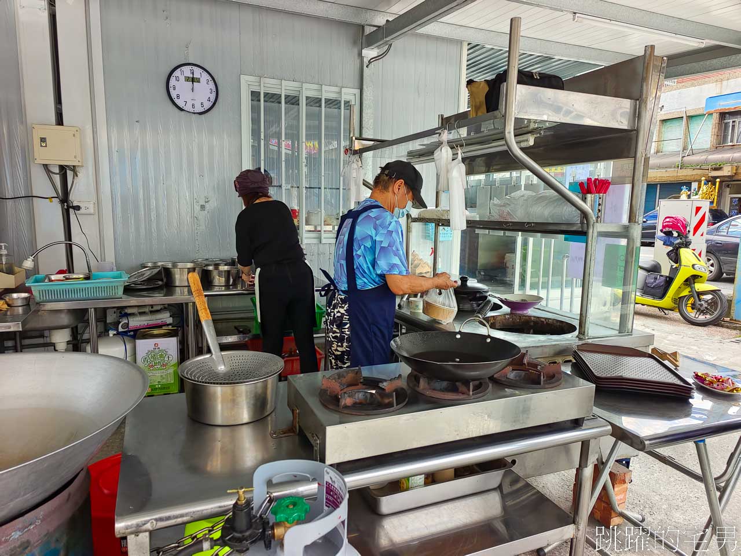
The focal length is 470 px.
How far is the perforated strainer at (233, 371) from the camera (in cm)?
153.4
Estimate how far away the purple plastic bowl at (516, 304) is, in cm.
271.9
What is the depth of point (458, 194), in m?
2.291
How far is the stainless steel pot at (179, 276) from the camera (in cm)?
401.2
